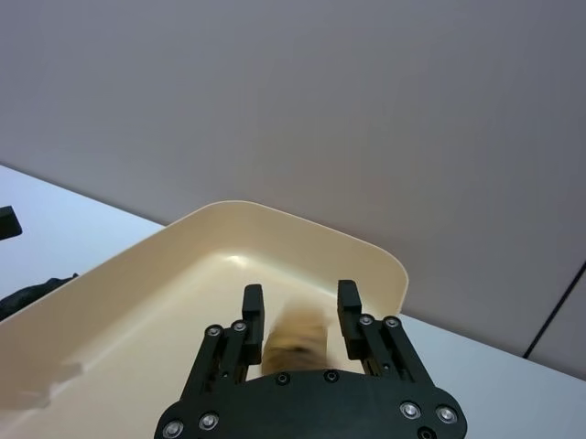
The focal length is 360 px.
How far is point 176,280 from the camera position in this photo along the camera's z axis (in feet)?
1.364

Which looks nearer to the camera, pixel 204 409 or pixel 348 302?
pixel 204 409

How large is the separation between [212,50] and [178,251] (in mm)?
227

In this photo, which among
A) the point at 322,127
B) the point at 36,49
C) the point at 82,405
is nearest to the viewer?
the point at 82,405

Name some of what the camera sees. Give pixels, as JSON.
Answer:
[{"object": "tan-yellow toy animal", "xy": [296, 336]}]

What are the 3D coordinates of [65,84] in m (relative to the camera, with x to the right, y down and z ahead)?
(-0.316, -0.186, 0.491)

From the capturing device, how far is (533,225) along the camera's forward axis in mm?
348

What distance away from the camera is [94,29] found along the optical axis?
0.437 m

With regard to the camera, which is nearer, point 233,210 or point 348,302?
point 348,302

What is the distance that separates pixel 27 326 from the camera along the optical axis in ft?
0.919

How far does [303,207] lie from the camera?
17.13 inches

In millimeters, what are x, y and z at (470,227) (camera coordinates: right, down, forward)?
(182, 8, 371)

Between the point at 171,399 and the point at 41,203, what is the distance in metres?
0.394

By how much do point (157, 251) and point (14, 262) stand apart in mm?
203

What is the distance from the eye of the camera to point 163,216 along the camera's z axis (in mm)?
529

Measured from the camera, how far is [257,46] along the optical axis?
1.227 feet

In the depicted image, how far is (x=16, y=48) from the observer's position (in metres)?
0.495

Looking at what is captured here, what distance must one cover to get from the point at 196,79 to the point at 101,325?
0.931 ft
